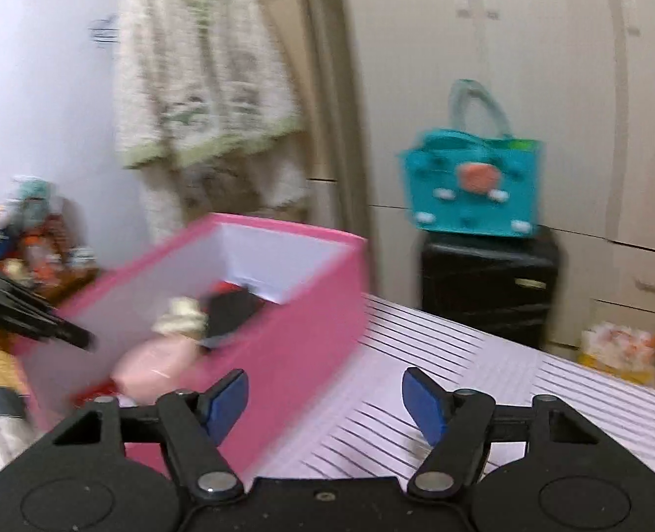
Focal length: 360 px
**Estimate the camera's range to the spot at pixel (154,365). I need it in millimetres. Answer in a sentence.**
The spot at pixel (154,365) appears at a camera distance of 283 millimetres.

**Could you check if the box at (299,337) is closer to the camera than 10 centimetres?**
No

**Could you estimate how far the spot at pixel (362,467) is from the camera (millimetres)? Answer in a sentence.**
The depth of the spot at pixel (362,467) is 244 millimetres.

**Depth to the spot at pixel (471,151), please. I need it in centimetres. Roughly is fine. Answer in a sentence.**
Measured from the camera, the spot at pixel (471,151) is 71 centimetres away.

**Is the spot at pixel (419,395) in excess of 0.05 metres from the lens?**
Yes

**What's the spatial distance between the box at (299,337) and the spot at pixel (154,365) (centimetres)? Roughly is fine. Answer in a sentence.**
As the crow flies, the box at (299,337) to the spot at pixel (154,365) is 13 centimetres.

